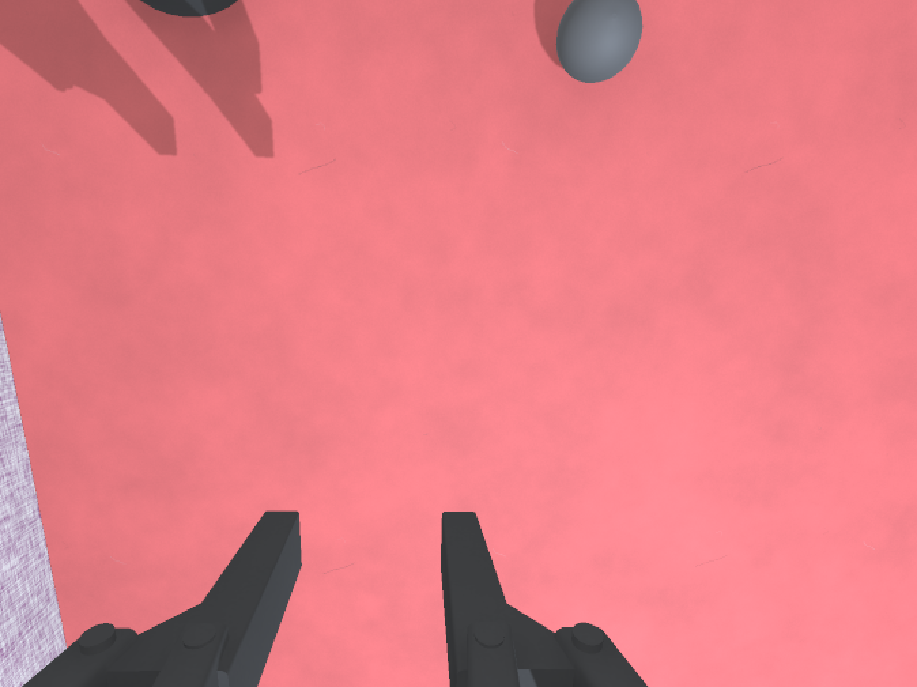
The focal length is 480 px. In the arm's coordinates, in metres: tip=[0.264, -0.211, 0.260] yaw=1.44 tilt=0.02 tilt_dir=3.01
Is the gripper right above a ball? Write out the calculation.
Ball: at (597, 38)
Spot straight below the gripper: (398, 370)
Error right in the image ≈ 0.092 m
Error up in the image ≈ 0.165 m
Image right, in the arm's axes = (cos(yaw), sin(yaw)) = (cos(1.44), sin(1.44)) = (0.130, 0.991)
Image up, in the arm's axes = (-sin(yaw), cos(yaw)) = (-0.991, 0.130)
Move = error right * image right + error up * image up = 0.092 * (0.130, 0.991) + 0.165 * (-0.991, 0.130) = (-0.152, 0.113) m
Target = tip + move = (0.264, -0.211) + (-0.152, 0.113) = (0.112, -0.098) m
Length of the move = sqrt((-0.152)^2 + 0.113^2) = 0.189 m
Lined up (within 0.02 m)? 0.189 >= 0.02, so no
